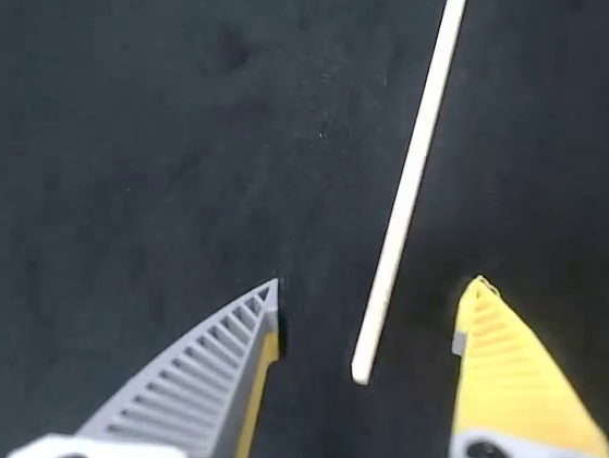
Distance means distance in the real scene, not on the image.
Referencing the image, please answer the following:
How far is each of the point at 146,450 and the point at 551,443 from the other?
0.211ft

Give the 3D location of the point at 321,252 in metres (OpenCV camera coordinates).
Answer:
(0.006, 0.008, 0.175)

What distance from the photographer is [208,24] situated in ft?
0.628

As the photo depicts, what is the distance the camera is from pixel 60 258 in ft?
0.614

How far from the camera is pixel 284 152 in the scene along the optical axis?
0.181 metres

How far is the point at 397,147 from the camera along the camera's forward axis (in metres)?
0.176

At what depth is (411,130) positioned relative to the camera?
0.177 m

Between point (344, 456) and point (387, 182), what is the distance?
3.74 inches

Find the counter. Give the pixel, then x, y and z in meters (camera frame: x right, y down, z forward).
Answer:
(136, 128), at (-0.064, -0.038, 0.190)

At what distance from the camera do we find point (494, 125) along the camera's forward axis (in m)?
0.173

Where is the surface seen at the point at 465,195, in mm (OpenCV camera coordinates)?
(57, -12, 171)

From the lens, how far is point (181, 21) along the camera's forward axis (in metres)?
0.193

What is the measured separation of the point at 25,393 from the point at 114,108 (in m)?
0.110

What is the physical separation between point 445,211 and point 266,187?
65 mm

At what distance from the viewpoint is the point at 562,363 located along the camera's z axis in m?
0.163
